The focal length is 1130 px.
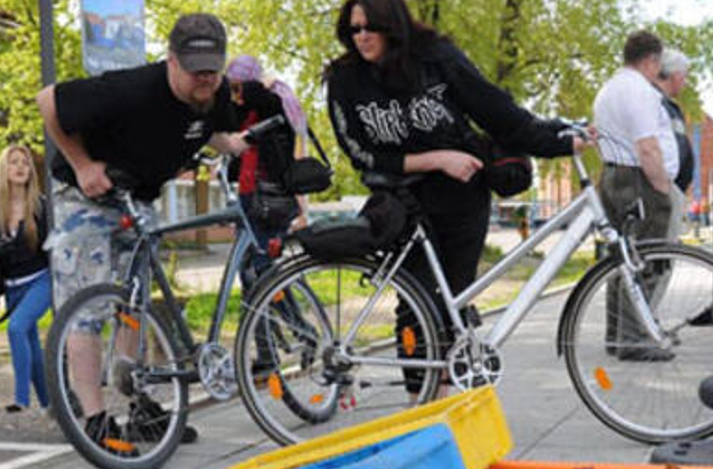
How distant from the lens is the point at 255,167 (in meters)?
5.53

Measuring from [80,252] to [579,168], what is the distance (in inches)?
84.5

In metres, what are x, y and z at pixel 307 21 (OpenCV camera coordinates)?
(-0.83, -3.64, 19.48)

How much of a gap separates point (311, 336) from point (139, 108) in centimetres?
122

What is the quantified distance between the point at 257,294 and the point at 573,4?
701 inches

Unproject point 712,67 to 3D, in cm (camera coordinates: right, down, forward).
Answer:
(715, -336, 2264)

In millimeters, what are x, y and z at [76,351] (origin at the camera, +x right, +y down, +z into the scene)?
(-1117, 469, 4518)

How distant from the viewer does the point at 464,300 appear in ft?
15.4

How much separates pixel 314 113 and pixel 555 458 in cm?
1624

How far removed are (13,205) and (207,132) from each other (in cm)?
255

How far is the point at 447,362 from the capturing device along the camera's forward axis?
462cm

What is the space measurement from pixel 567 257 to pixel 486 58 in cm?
1614

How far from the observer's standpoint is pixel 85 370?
14.9 feet

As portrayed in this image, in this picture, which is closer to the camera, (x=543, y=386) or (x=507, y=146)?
(x=507, y=146)

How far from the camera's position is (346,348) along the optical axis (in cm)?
485

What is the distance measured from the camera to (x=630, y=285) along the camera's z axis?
15.1 ft

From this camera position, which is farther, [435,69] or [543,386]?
[543,386]

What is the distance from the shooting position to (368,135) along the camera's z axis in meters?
4.90

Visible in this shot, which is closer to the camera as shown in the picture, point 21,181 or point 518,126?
point 518,126

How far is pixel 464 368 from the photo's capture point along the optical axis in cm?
461

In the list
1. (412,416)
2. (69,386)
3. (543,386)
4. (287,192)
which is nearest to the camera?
(412,416)

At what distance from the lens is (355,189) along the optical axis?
2255cm

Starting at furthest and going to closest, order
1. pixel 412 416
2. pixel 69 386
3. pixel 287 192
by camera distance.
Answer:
pixel 287 192 > pixel 69 386 > pixel 412 416
